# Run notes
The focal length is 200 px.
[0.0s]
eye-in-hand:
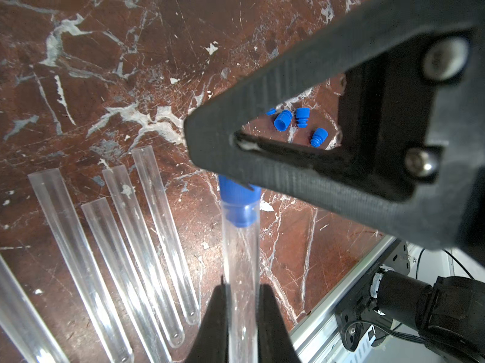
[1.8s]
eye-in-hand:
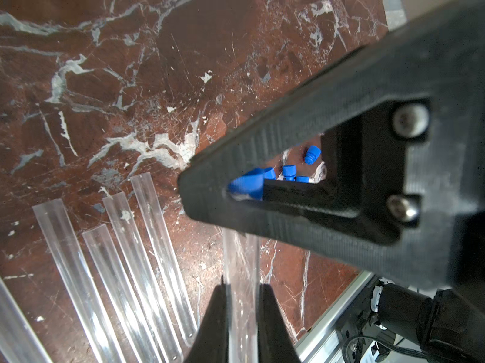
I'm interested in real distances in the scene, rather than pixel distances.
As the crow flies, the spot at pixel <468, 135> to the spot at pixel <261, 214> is 5 cm.
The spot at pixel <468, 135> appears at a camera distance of 4 cm.
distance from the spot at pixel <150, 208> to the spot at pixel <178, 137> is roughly 7 cm
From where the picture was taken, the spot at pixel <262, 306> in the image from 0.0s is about 8 cm away.
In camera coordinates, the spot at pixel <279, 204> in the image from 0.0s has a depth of 24 cm.
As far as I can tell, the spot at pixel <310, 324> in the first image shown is 27 cm from the camera.
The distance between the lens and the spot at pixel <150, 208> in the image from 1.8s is 18 cm.
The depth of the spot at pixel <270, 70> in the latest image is 25 cm.
